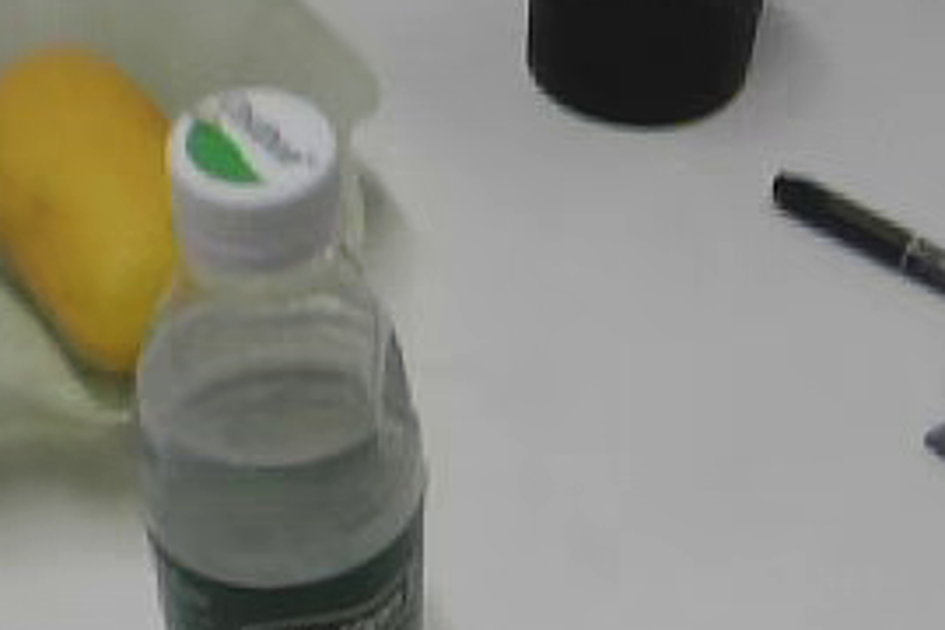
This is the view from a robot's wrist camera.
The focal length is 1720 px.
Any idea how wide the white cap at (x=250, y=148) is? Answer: About 2.9 cm
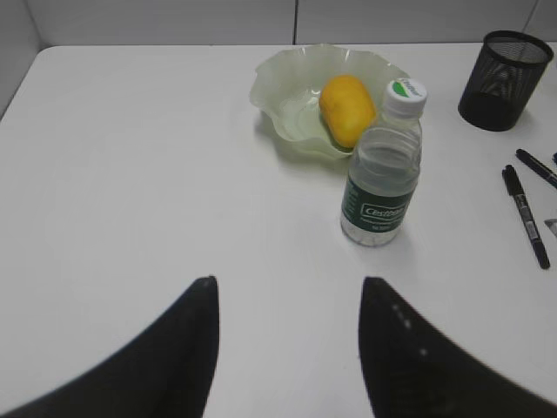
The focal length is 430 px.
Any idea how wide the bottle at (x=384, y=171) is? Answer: About 5.7 cm
